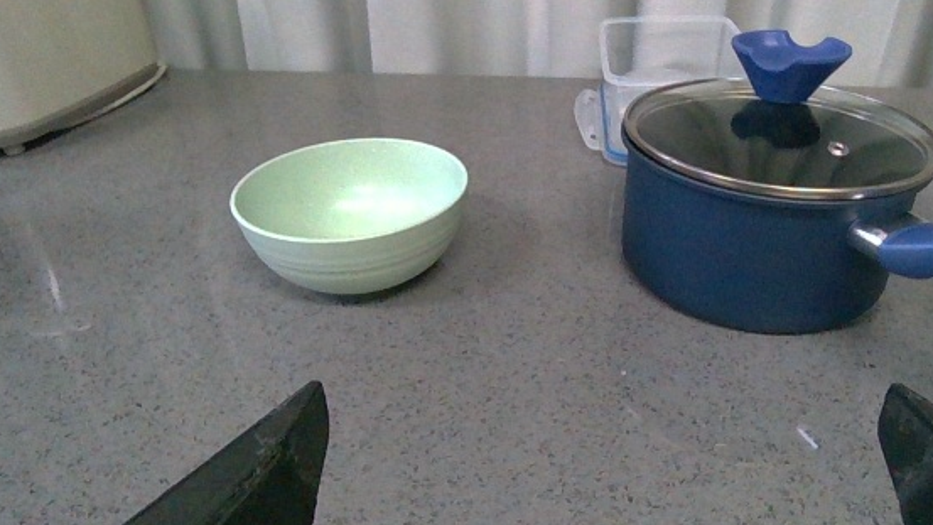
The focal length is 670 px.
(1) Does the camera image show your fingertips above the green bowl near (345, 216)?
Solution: no
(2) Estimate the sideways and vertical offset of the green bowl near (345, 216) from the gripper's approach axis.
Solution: 13.6 cm to the left, 13.5 cm down
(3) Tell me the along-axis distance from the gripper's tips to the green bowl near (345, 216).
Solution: 32.1 cm
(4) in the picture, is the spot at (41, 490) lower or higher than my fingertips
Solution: lower
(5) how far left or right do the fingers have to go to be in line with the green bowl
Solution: 13.6 cm to the left
